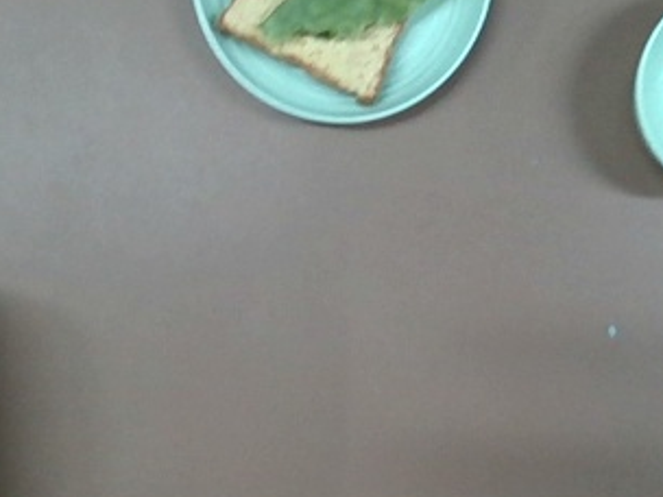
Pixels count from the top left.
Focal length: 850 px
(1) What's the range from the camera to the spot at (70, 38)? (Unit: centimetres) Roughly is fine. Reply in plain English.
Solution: The camera is separated from the spot at (70, 38) by 61 centimetres.
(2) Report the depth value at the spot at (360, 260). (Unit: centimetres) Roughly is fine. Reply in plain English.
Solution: The estimated depth of the spot at (360, 260) from the camera is 61 centimetres.
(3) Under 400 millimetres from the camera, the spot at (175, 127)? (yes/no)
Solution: No
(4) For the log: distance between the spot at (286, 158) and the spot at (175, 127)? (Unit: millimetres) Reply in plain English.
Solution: The real-world distance between the spot at (286, 158) and the spot at (175, 127) is approximately 81 millimetres.
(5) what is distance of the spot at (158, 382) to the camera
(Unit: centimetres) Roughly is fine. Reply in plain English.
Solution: The spot at (158, 382) has a depth from the camera of 62 centimetres.
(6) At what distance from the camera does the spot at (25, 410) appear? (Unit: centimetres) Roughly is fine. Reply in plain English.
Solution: The camera sees the spot at (25, 410) at a depth of 62 centimetres.
